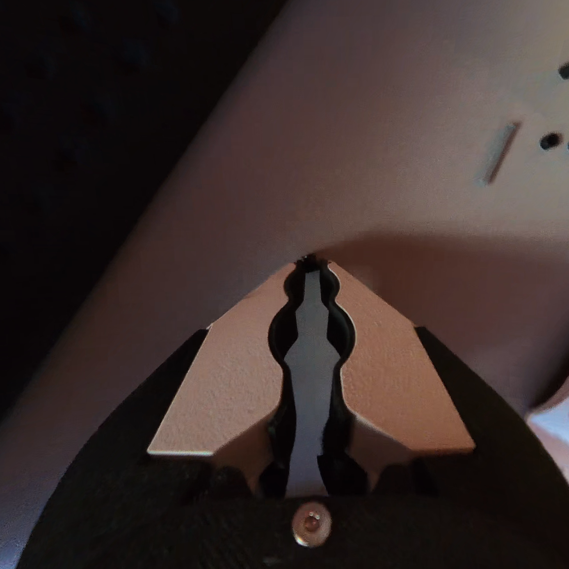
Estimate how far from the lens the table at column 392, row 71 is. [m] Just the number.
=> 0.154
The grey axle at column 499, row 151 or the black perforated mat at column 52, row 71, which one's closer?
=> black perforated mat
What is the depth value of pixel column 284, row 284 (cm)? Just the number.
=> 11.7
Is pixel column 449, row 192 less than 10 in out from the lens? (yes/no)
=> yes
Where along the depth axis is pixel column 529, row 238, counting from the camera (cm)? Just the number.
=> 15.7
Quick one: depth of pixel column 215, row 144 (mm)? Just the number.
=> 154
